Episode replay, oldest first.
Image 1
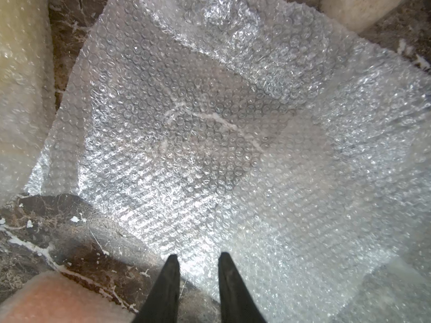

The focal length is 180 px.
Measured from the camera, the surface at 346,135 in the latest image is 0.215 m away.
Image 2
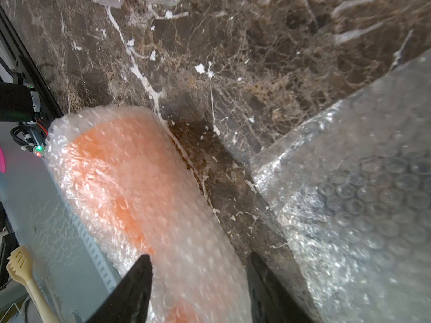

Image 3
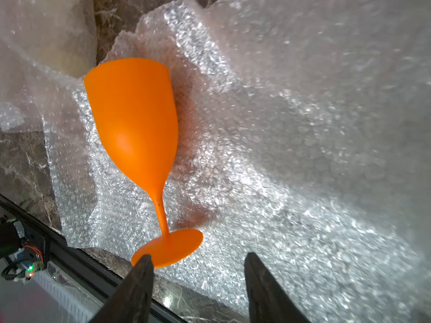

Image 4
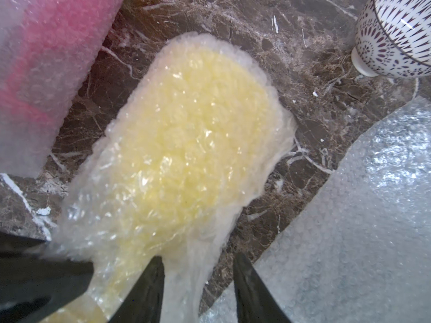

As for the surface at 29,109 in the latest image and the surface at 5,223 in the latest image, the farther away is the surface at 5,223 in the latest image.
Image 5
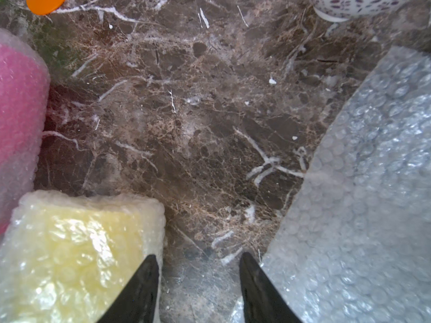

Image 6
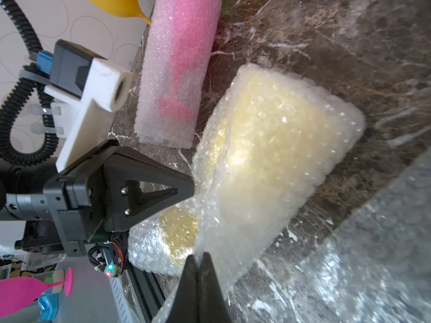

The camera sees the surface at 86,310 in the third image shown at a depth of 0.297 m.
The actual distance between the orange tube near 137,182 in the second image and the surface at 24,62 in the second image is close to 0.417 m.
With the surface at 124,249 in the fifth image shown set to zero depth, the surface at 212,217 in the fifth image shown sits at 0.074 m.
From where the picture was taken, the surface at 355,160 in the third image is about 0.154 m away.
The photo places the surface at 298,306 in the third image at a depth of 0.187 m.
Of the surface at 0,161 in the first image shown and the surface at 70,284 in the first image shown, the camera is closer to the surface at 0,161 in the first image shown.
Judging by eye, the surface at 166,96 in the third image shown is 0.166 m from the camera.
